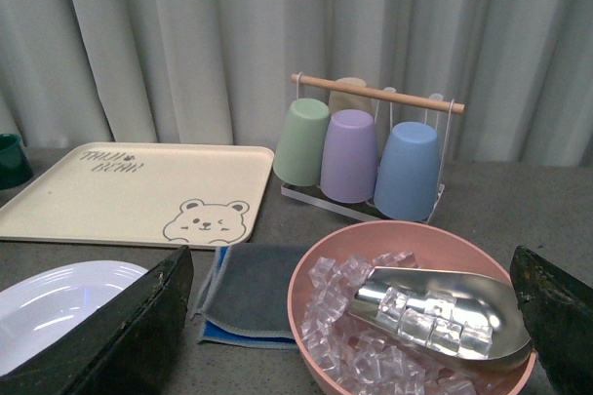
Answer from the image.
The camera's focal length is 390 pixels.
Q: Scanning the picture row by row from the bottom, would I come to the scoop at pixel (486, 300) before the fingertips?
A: yes
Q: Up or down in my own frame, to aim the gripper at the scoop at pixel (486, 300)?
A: down
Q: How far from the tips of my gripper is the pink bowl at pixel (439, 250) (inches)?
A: 12.8 in
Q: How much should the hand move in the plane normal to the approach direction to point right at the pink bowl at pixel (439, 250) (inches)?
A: 4.7 in to the right; 7.8 in down
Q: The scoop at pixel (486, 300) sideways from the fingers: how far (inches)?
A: 5.3 in to the right
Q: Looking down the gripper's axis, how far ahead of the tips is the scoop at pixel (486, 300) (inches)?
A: 5.7 in
